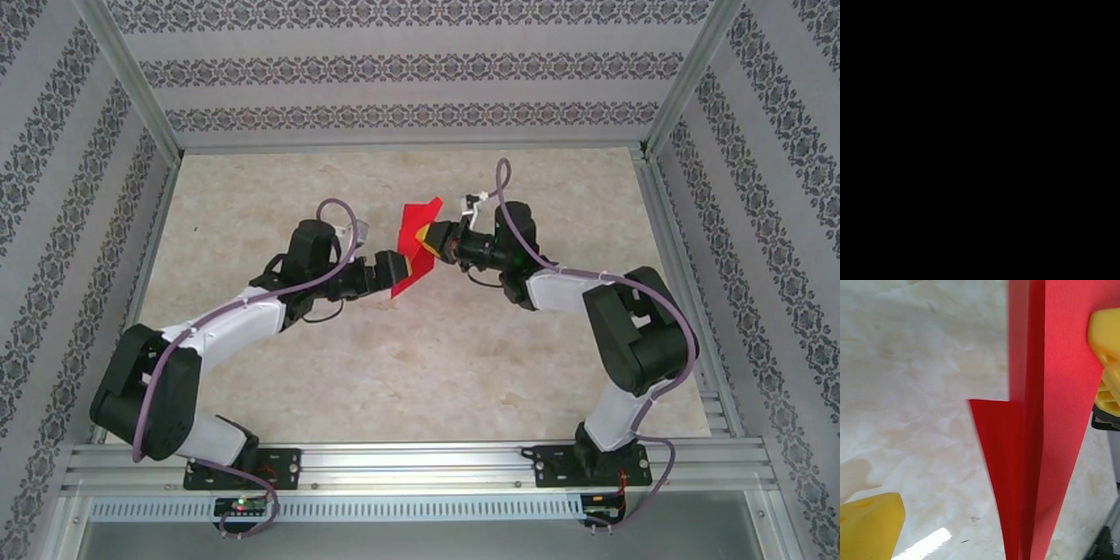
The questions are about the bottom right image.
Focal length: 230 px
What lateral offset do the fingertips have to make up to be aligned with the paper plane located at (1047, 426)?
Right by 0.011 m.
